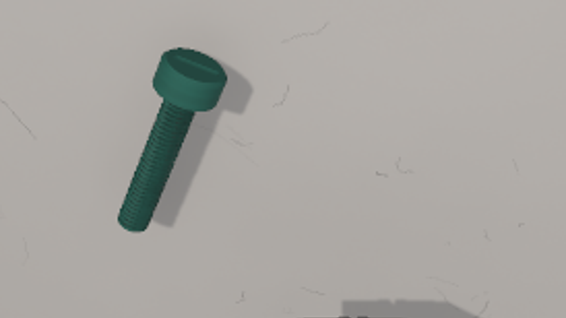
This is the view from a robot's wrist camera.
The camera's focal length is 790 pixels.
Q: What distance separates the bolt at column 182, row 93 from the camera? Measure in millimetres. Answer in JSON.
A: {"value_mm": 129}
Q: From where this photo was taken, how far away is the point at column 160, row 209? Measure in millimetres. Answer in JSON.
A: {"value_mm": 156}
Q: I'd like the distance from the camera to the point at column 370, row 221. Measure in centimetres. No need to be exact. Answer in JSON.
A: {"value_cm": 15}
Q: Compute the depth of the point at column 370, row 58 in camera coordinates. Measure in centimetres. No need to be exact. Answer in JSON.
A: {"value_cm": 14}
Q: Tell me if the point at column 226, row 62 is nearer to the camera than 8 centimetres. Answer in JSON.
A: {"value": false}
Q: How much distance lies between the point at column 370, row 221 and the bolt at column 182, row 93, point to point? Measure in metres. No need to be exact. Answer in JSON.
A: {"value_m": 0.05}
